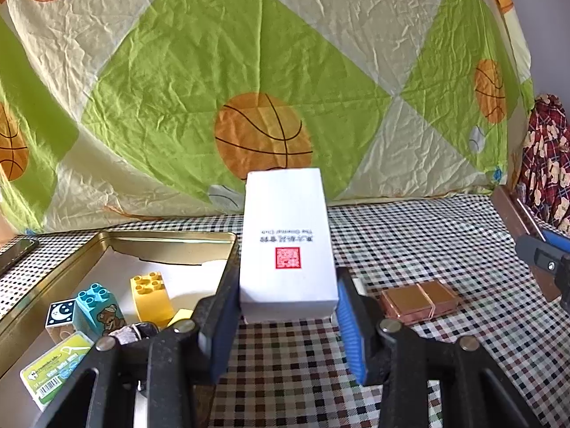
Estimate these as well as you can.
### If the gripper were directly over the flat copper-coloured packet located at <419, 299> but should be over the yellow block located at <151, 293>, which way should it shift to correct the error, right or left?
Left.

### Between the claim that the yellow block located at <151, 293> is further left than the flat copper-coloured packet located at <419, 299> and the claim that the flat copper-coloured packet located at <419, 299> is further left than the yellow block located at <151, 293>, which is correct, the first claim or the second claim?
The first claim.

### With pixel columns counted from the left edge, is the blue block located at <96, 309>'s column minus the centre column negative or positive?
Negative.

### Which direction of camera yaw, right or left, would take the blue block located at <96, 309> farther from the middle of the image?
Right.

